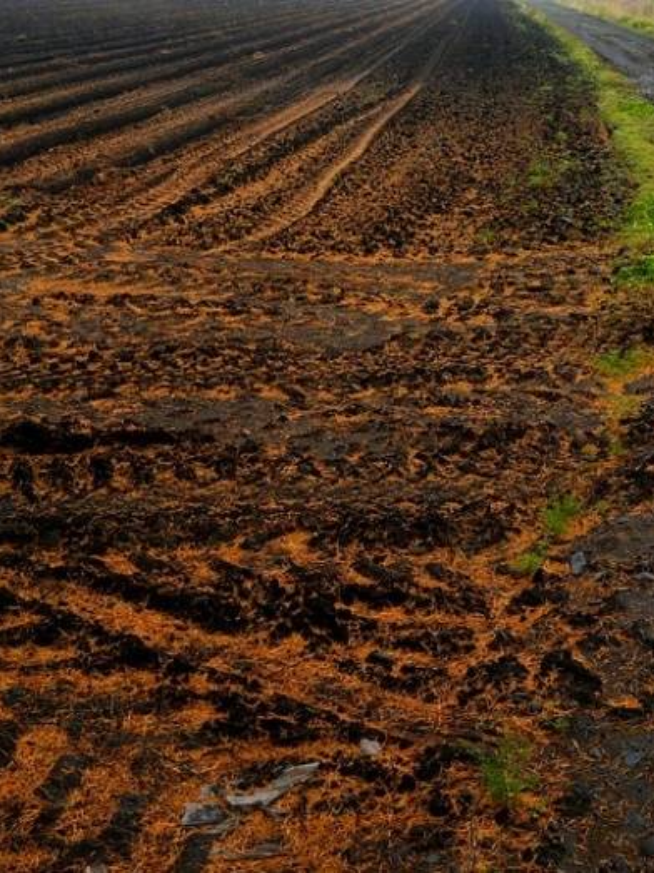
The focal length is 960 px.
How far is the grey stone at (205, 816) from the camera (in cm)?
368.9
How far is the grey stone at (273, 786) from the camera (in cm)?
381.6
